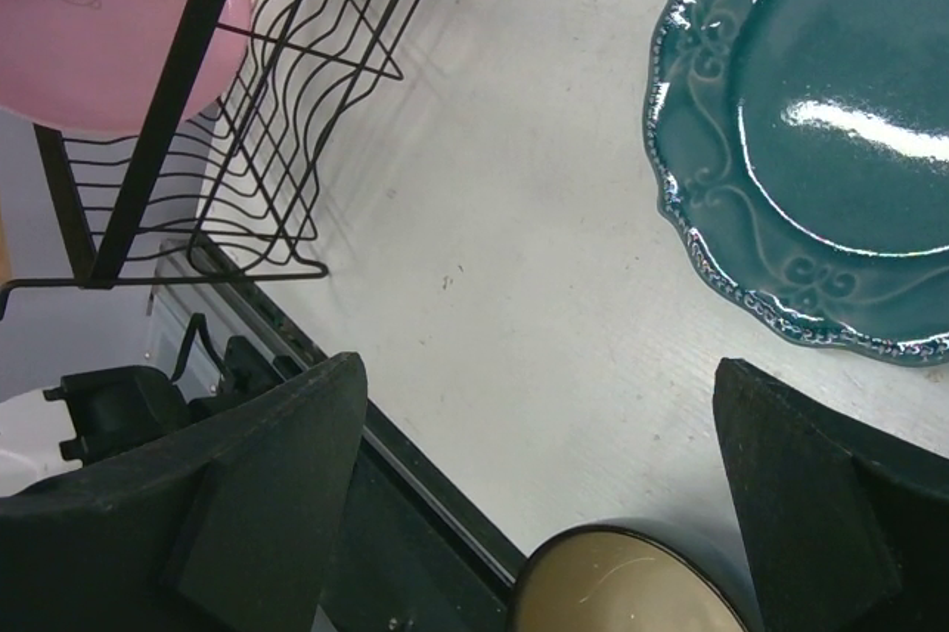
Looking from the gripper camera, is the rack at (145, 188) or the teal plate at (914, 107) the one closer to the fingertips?
The teal plate
With the pink plate at (53, 6) held still, would the gripper need to move right to line up with it? Answer yes or no.
No
Seen from the camera, does the pink plate at (53, 6) have to move closer or farther to get over to the teal plate at (914, 107)?
Closer
